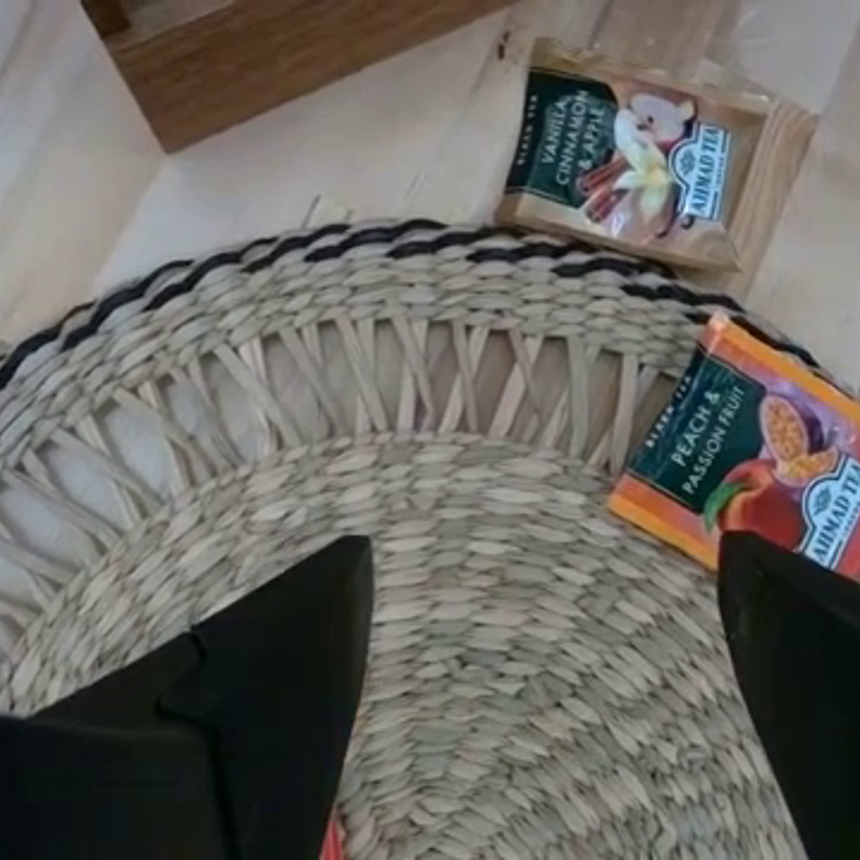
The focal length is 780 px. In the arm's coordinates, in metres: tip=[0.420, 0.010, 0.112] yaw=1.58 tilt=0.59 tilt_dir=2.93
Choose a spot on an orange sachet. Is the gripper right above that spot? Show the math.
Orange sachet: at (770, 457)
Going straight down, the gripper lands at: (464, 592)
Offset right in the picture ≈ 0.085 m
Offset up in the picture ≈ 0.037 m
Picture right, in the arm's axes = (cos(yaw), sin(yaw)) = (cos(1.58), sin(1.58)) = (-0.009, 1.000)
Picture up, in the arm's axes = (-sin(yaw), cos(yaw)) = (-1.000, -0.009)
Move = offset right × picture right + offset up × picture up = 0.085 × (-0.009, 1.000) + 0.037 × (-1.000, -0.009) = (-0.038, 0.085) m
Target = tip + move = (0.420, 0.010) + (-0.038, 0.085) = (0.382, 0.095) m
Distance to move = √((-0.038)² + 0.085²) = 0.093 m
Lined up (within 0.02 m)? 0.093 ≥ 0.02, so no
